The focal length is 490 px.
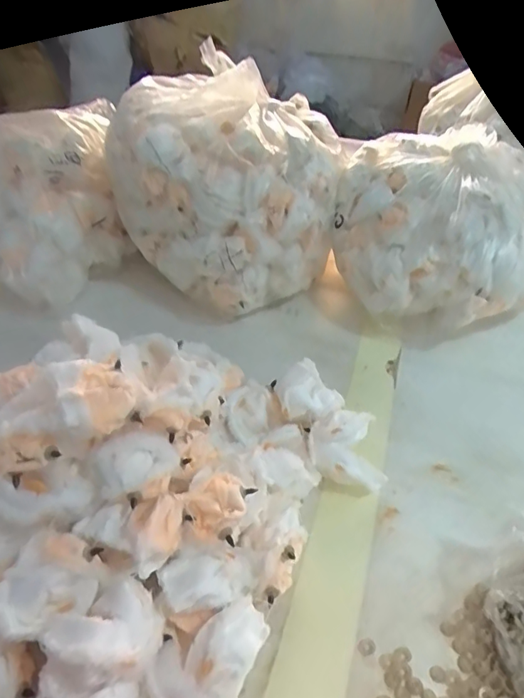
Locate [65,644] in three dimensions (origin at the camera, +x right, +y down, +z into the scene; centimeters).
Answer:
(-9.3, 14.1, 23.3)

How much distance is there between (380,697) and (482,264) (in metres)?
0.36

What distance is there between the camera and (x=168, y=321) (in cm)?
55.3

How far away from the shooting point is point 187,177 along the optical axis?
48.1cm

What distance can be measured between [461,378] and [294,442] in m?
0.21

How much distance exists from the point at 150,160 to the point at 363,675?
44.1 centimetres

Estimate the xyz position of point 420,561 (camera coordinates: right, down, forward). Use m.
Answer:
(0.113, 0.150, 0.347)

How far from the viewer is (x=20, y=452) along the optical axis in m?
0.29

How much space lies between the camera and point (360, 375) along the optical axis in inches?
19.27

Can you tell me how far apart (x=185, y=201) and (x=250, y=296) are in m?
0.12

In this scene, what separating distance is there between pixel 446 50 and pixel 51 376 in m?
2.02

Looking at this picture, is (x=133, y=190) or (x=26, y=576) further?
(x=133, y=190)

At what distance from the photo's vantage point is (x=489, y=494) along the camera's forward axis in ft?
1.31

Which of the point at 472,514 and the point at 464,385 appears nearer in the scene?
the point at 472,514

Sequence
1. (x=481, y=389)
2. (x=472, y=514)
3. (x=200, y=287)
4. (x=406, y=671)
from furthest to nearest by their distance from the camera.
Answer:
1. (x=200, y=287)
2. (x=481, y=389)
3. (x=472, y=514)
4. (x=406, y=671)

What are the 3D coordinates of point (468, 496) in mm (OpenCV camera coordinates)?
(167, 120, 396)

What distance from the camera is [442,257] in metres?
0.48

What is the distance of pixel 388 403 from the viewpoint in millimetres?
467

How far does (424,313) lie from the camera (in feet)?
1.67

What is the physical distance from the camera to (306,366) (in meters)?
0.40

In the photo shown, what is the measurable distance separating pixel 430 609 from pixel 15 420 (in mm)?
288

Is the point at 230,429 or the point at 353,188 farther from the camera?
the point at 353,188

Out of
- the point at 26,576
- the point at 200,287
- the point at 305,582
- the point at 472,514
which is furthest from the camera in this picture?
the point at 200,287
